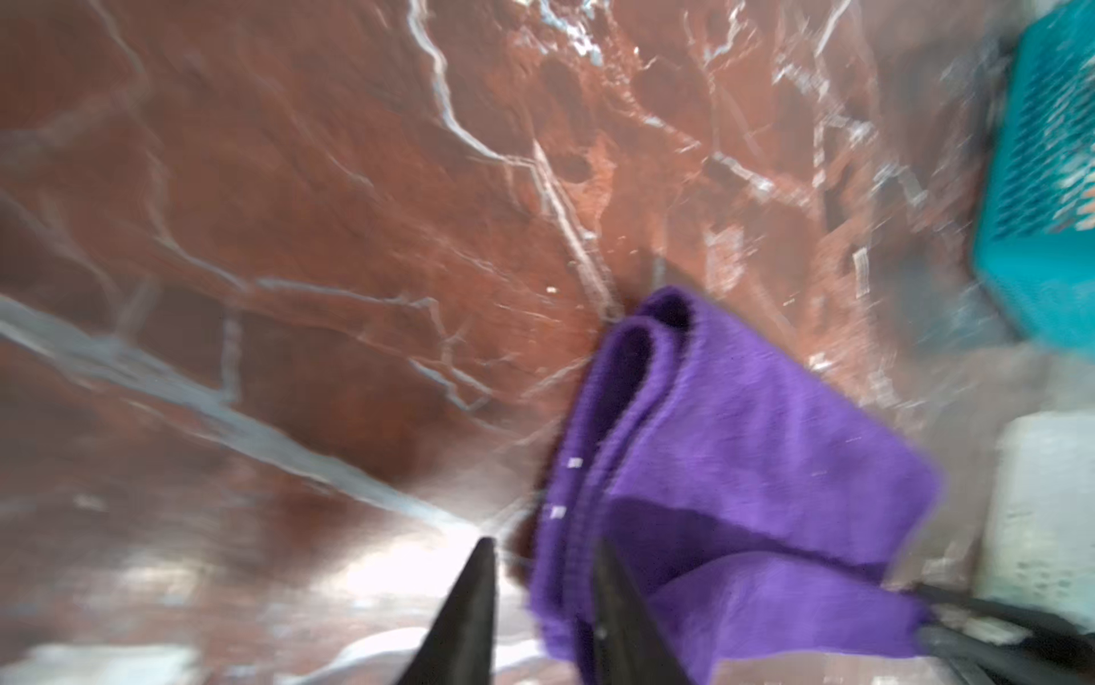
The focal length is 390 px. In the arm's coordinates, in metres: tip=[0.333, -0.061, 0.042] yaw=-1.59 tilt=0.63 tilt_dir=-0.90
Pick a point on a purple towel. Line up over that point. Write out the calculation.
Purple towel: at (754, 495)
Going straight down, the gripper lands at: (489, 502)
Offset right in the image: about 0.110 m
Offset up in the image: about -0.017 m
Image right, in the arm's axes = (cos(yaw), sin(yaw)) = (cos(-1.59), sin(-1.59)) = (-0.019, -1.000)
Image up, in the arm's axes = (-sin(yaw), cos(yaw)) = (1.000, -0.019)
Move = offset right * image right + offset up * image up = 0.110 * (-0.019, -1.000) + (-0.017) * (1.000, -0.019) = (-0.019, -0.110) m
Target = tip + move = (0.333, -0.061) + (-0.019, -0.110) = (0.314, -0.171) m
Length of the move = sqrt((-0.019)^2 + (-0.110)^2) = 0.112 m
Already lined up (within 0.02 m)? 0.112 >= 0.02, so no
